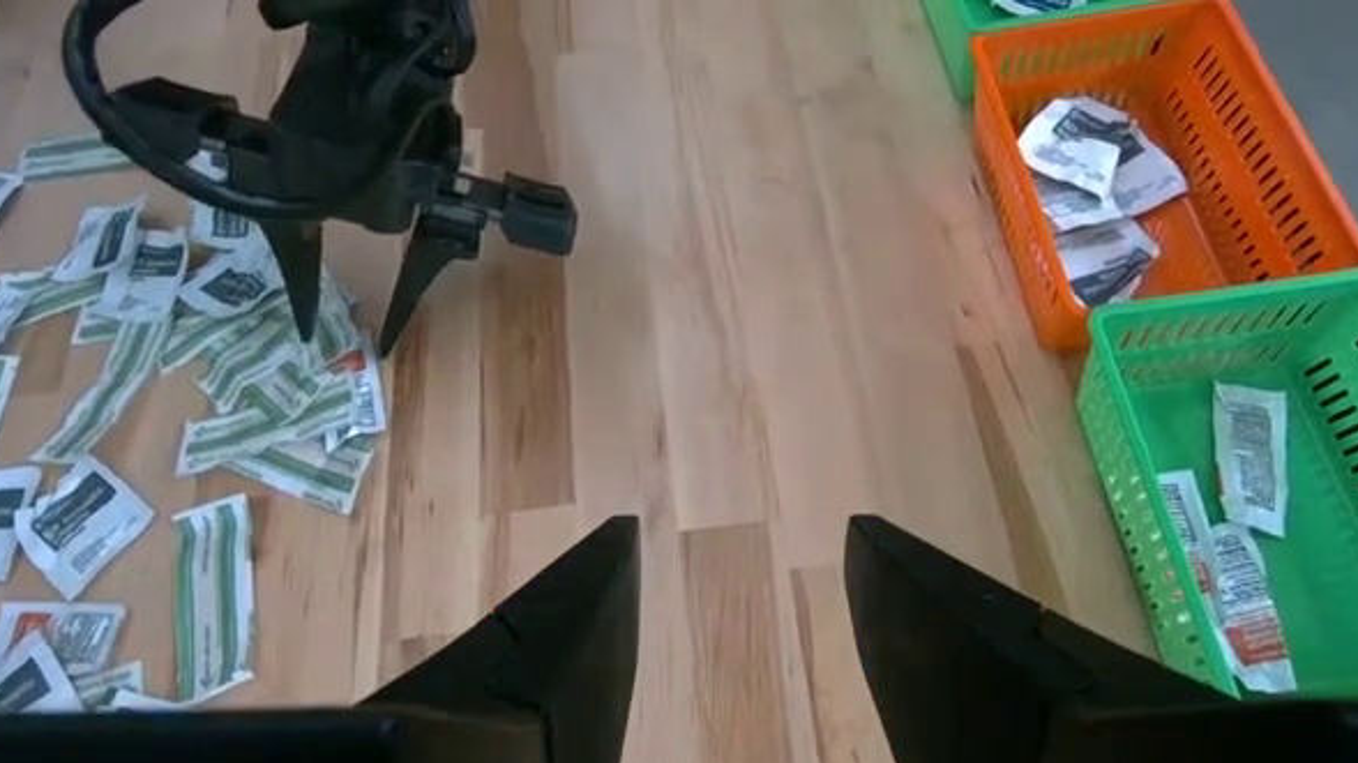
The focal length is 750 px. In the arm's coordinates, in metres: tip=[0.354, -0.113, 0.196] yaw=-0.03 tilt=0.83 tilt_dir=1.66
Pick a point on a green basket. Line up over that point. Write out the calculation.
Green basket: at (1296, 335)
Where the gripper would land: (777, 693)
Gap right in the image ~ 0.211 m
Gap up in the image ~ 0.127 m
Image right, in the arm's axes = (cos(yaw), sin(yaw)) = (cos(-0.03), sin(-0.03)) = (1.000, -0.030)
Image up, in the arm's axes = (-sin(yaw), cos(yaw)) = (0.030, 1.000)
Move = gap right * image right + gap up * image up = 0.211 * (1.000, -0.030) + 0.127 * (0.030, 1.000) = (0.215, 0.121) m
New position = tip + move = (0.354, -0.113) + (0.215, 0.121) = (0.569, 0.008) m
Distance to move = sqrt(0.215**2 + 0.121**2) = 0.247 m
Lined up before the move (within 0.02 m)? 0.247 >= 0.02, so no
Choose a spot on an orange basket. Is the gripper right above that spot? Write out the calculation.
Orange basket: at (1163, 58)
Where the gripper would land: (777, 693)
Gap right in the image ~ 0.196 m
Gap up in the image ~ 0.275 m
Image right, in the arm's axes = (cos(yaw), sin(yaw)) = (cos(-0.03), sin(-0.03)) = (1.000, -0.030)
Image up, in the arm's axes = (-sin(yaw), cos(yaw)) = (0.030, 1.000)
Move = gap right * image right + gap up * image up = 0.196 * (1.000, -0.030) + 0.275 * (0.030, 1.000) = (0.204, 0.269) m
New position = tip + move = (0.354, -0.113) + (0.204, 0.269) = (0.558, 0.156) m
Distance to move = sqrt(0.204**2 + 0.269**2) = 0.338 m
Lined up (within 0.02 m)? 0.338 >= 0.02, so no
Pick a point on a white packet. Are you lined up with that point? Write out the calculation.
White packet: at (1250, 411)
Where the gripper would land: (777, 693)
Gap right in the image ~ 0.198 m
Gap up in the image ~ 0.105 m
Image right, in the arm's axes = (cos(yaw), sin(yaw)) = (cos(-0.03), sin(-0.03)) = (1.000, -0.030)
Image up, in the arm's axes = (-sin(yaw), cos(yaw)) = (0.030, 1.000)
Move = gap right * image right + gap up * image up = 0.198 * (1.000, -0.030) + 0.105 * (0.030, 1.000) = (0.201, 0.099) m
New position = tip + move = (0.354, -0.113) + (0.201, 0.099) = (0.555, -0.014) m
Distance to move = sqrt(0.201**2 + 0.099**2) = 0.224 m
Lined up (within 0.02 m)? 0.224 >= 0.02, so no
